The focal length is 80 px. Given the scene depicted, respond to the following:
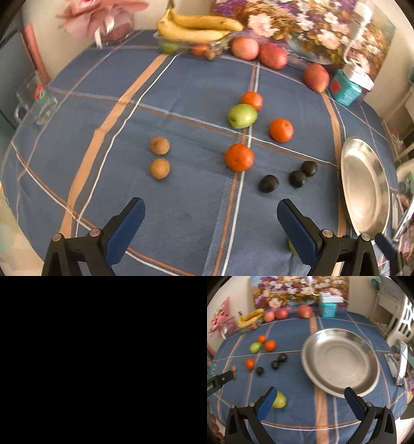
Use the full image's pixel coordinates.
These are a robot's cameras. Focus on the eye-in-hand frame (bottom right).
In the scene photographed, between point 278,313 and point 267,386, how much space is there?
36.4 centimetres

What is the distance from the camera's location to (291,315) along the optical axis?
38.5 cm

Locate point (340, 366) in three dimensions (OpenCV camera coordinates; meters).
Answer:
(0.085, 0.005, 0.212)

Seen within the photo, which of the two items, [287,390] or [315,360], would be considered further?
[315,360]

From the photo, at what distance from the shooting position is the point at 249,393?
17.0cm

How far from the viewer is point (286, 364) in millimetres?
219

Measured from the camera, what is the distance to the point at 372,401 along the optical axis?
150 millimetres

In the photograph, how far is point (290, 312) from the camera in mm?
392

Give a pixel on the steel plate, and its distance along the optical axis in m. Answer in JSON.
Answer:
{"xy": [340, 362], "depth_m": 0.218}

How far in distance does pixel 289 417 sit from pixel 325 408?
0.276 feet

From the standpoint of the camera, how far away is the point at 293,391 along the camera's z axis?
17.9 centimetres

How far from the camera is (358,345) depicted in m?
0.241

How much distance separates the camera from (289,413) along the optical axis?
15.1 centimetres

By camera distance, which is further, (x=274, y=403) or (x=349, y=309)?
(x=349, y=309)

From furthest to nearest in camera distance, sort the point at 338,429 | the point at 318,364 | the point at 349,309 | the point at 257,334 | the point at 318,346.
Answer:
the point at 349,309, the point at 257,334, the point at 318,346, the point at 318,364, the point at 338,429

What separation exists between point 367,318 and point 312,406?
0.719 meters

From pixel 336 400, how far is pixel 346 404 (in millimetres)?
29

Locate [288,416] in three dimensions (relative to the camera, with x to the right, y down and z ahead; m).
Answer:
(-0.050, 0.117, 0.147)
